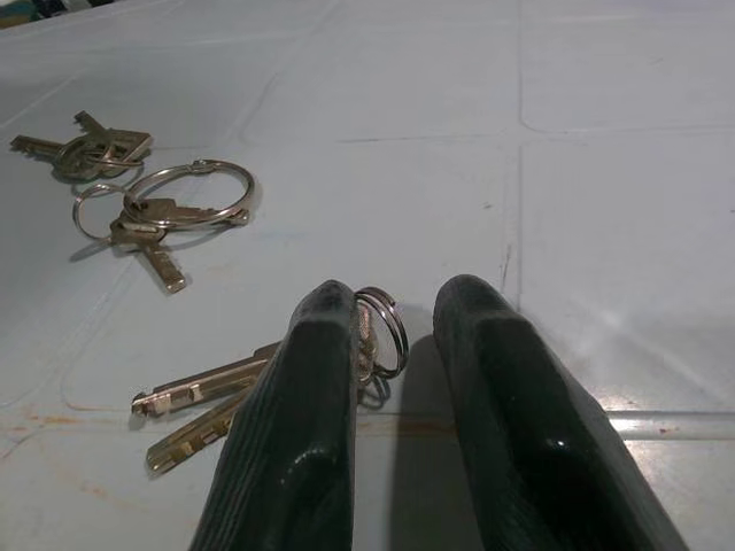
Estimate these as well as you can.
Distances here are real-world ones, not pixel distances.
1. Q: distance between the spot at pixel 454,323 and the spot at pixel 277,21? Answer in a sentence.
The estimated distance from the spot at pixel 277,21 to the spot at pixel 454,323 is 241 millimeters.
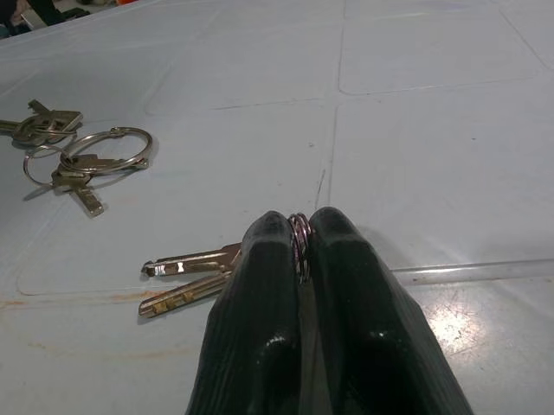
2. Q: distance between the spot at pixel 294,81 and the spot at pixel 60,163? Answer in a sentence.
The estimated distance from the spot at pixel 60,163 to the spot at pixel 294,81 is 126 millimeters.
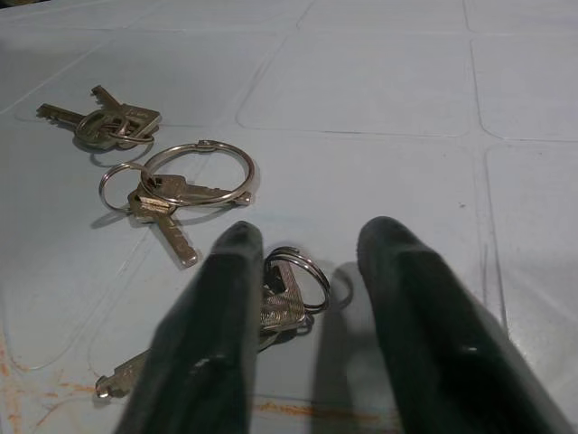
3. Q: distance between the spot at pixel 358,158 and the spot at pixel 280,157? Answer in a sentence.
The estimated distance from the spot at pixel 280,157 to the spot at pixel 358,158 is 31 millimeters.
